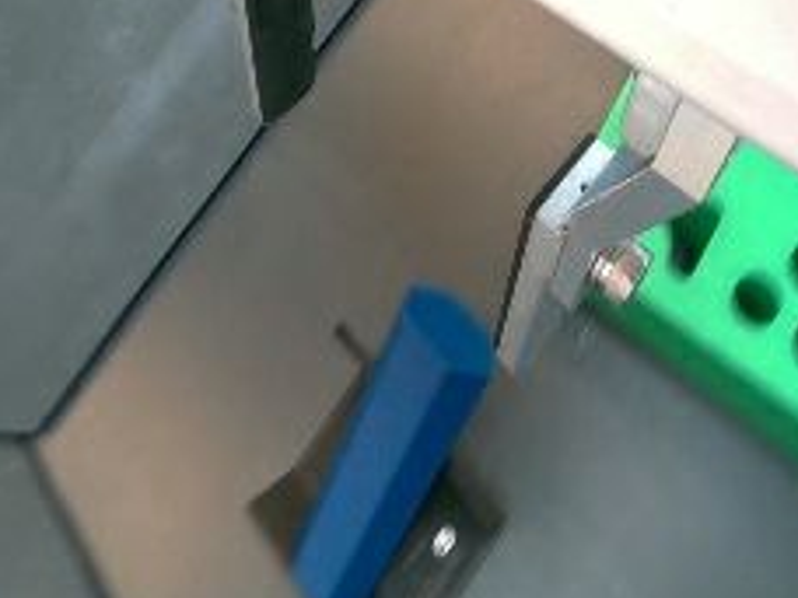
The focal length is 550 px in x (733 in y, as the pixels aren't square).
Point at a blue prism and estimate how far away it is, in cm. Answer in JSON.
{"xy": [435, 365], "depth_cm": 23.7}
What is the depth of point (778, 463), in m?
0.307
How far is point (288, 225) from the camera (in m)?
0.419
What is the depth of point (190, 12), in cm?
40.7
